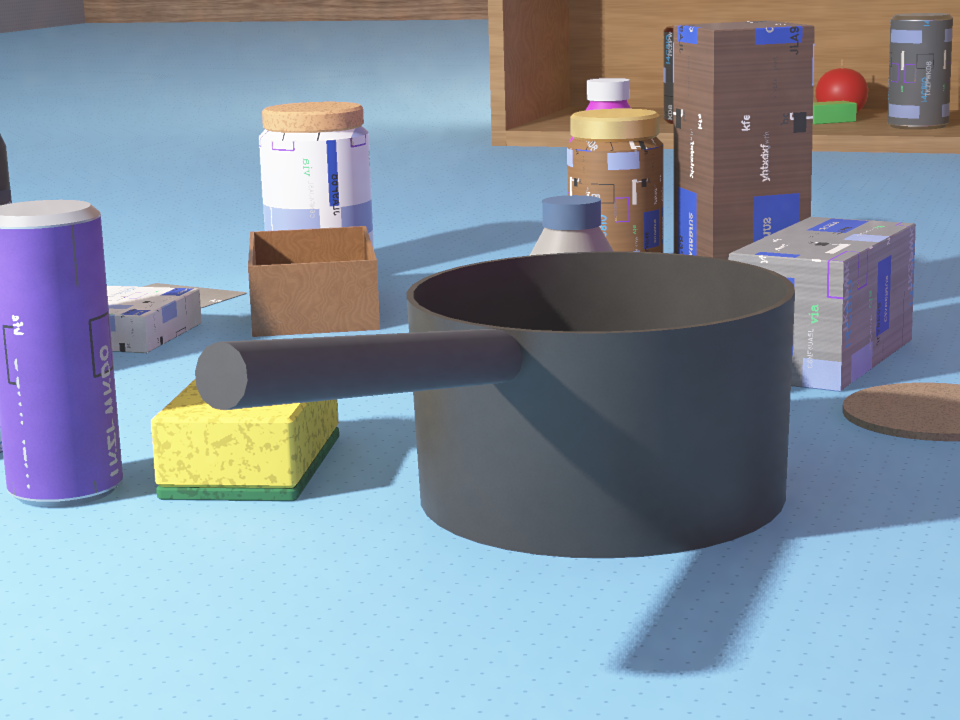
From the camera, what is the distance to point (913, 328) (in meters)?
1.063

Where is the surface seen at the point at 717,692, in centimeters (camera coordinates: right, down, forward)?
(8.0, 11.2, 57.5)

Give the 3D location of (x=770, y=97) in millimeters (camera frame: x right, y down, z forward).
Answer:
(176, -159, 1038)

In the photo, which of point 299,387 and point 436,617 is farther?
point 436,617

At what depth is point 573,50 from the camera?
2185 mm

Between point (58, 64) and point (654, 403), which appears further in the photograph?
point (58, 64)

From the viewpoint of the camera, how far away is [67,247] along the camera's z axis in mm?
752

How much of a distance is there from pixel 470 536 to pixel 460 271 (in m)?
0.144

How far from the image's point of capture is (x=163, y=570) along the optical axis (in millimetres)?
699

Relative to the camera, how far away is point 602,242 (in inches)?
34.23

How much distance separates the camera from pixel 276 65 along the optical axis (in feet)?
10.554

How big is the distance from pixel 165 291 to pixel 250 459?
0.372m

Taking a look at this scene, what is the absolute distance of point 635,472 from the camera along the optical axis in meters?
0.688

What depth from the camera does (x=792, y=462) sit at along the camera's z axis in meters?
0.812

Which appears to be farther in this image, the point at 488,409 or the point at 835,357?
the point at 835,357

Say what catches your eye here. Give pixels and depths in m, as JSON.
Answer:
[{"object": "can", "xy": [56, 356], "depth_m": 0.759}, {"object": "box", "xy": [842, 293], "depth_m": 0.914}]

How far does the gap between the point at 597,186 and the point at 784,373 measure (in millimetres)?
371

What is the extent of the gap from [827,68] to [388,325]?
113.2 cm
